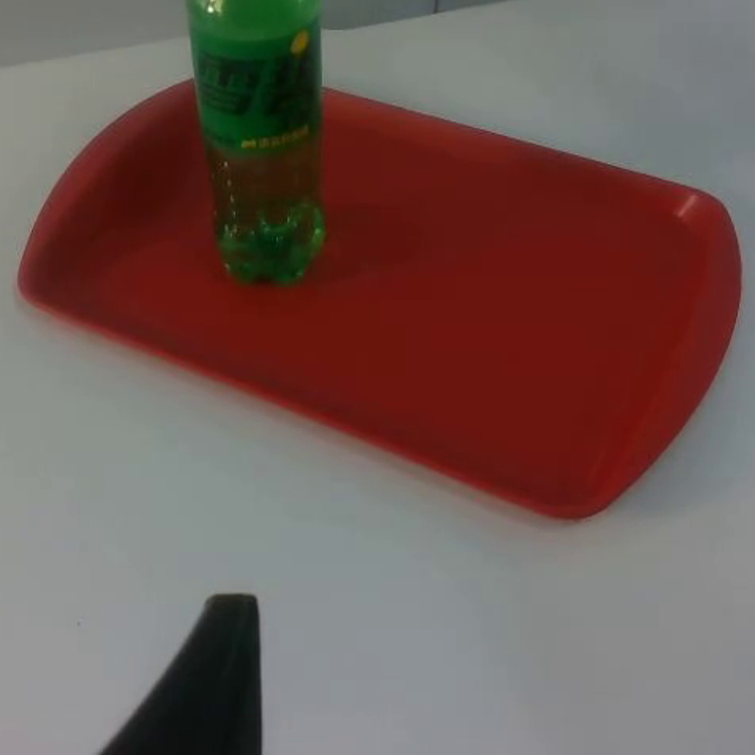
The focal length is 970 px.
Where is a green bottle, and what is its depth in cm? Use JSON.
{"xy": [256, 45], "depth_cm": 43.5}
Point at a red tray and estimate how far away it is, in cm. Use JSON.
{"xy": [512, 313], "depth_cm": 53.6}
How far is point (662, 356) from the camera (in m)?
0.503
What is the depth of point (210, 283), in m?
0.558
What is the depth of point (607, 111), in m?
0.655
